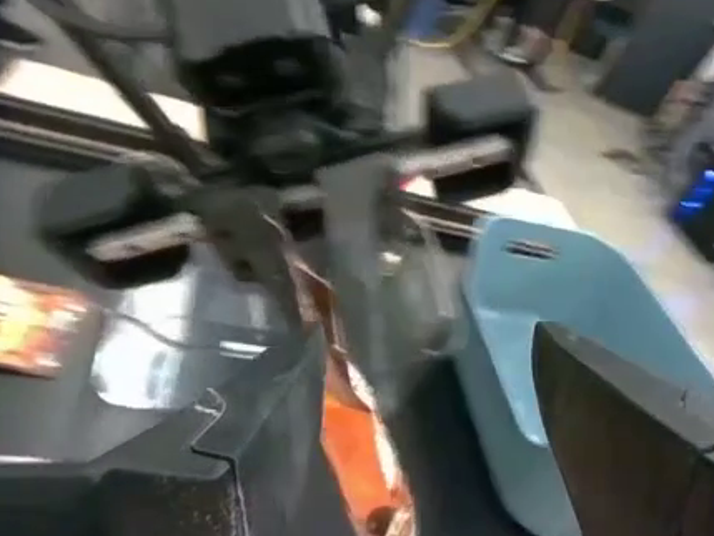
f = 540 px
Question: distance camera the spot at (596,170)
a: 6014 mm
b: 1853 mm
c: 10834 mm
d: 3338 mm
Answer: d

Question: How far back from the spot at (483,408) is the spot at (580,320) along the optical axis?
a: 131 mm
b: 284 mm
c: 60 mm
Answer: a

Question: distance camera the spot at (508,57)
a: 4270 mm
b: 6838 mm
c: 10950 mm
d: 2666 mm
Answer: a

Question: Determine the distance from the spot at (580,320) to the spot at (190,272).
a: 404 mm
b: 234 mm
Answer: a

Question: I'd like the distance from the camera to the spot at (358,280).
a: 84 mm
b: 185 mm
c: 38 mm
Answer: b

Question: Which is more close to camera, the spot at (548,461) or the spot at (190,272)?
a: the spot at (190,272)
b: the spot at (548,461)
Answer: b

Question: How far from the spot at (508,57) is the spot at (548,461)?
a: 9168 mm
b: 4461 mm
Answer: b

